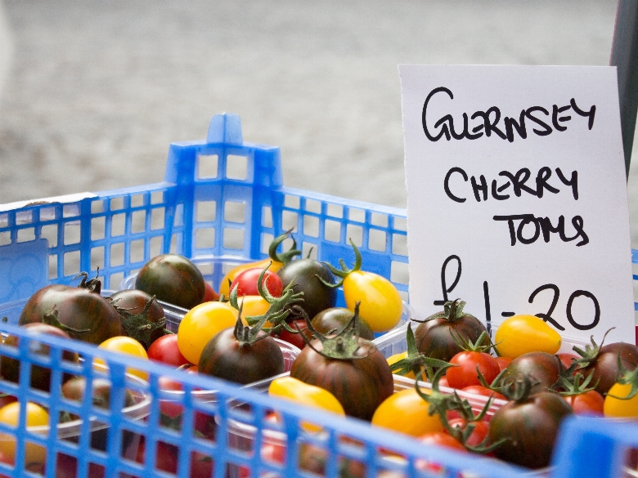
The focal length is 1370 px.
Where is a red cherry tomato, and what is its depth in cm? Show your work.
Position in the image: (471, 368)
Edge pixels: (445, 374), (497, 364)
Size in pixels = √((497 − 445)² + (374 − 364)²) = 53 px
True size ≈ 2.3 cm
Depth = focal length × true size ÷ size in pixels = 1370 × 2.3 ÷ 53 = 59.5 cm
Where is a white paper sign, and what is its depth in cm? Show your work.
Position in the image: (519, 195)
Edge pixels: (468, 65), (581, 337)
Size in pixels = √((581 − 468)² + (337 − 65)²) = 295 px
True size ≈ 14.8 cm
Depth = focal length × true size ÷ size in pixels = 1370 × 14.8 ÷ 295 = 68.7 cm
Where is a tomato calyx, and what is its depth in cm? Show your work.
Position in the image: (462, 409)
Edge pixels: (417, 381), (492, 450)
Size in pixels = √((492 − 417)² + (450 − 381)²) = 102 px
True size ≈ 3.9 cm
Depth = focal length × true size ÷ size in pixels = 1370 × 3.9 ÷ 102 = 52.4 cm
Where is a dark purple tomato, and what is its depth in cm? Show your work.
Position in the image: (74, 313)
Edge pixels: (27, 301), (122, 324)
Size in pixels = √((122 − 27)² + (324 − 301)²) = 98 px
True size ≈ 4.2 cm
Depth = focal length × true size ÷ size in pixels = 1370 × 4.2 ÷ 98 = 58.7 cm
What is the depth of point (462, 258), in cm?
69.6
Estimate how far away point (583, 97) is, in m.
0.679
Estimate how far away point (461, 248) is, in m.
0.696
